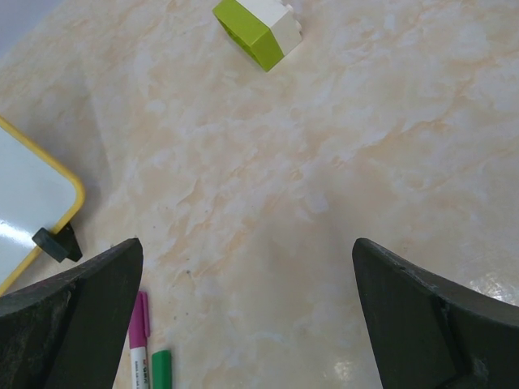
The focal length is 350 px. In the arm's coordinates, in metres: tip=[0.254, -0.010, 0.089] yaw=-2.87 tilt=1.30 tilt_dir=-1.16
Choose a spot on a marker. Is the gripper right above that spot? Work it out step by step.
Marker: at (139, 327)
Spot straight below the gripper: (308, 276)
Gap right in the image ≈ -0.123 m
Gap up in the image ≈ -0.028 m
Image right, in the arm's axes = (cos(yaw), sin(yaw)) = (cos(-2.87), sin(-2.87)) = (-0.963, -0.268)
Image up, in the arm's axes = (-sin(yaw), cos(yaw)) = (0.268, -0.963)
Move = gap right · image right + gap up · image up = -0.123 · (-0.963, -0.268) + (-0.028) · (0.268, -0.963) = (0.111, 0.060) m
Target = tip + move = (0.254, -0.010) + (0.111, 0.060) = (0.365, 0.050) m
Length of the move = √(0.111² + 0.060²) = 0.126 m
Lined up (within 0.02 m)? 0.126 ≥ 0.02, so no
